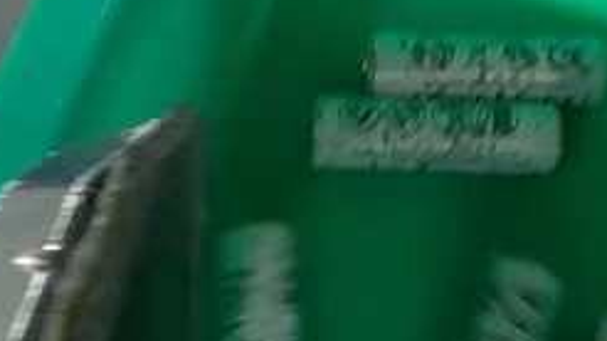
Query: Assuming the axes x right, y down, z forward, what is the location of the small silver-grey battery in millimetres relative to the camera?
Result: [13, 4, 194]
